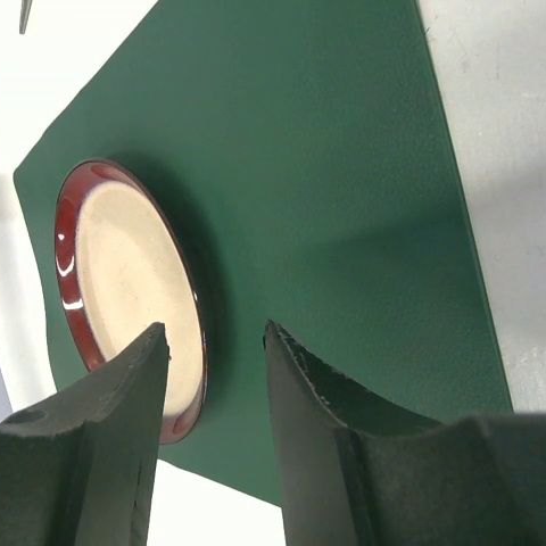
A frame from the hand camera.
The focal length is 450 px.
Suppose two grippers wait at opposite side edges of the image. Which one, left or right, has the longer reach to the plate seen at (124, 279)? Right
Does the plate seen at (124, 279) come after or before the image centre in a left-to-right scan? Before
